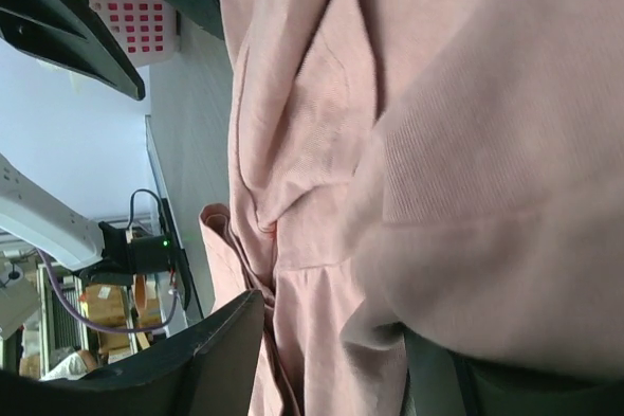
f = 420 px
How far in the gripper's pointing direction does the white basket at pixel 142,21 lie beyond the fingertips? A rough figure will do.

34 cm

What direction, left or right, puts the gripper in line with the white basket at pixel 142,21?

Left

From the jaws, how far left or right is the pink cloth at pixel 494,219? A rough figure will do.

Right by 4 cm

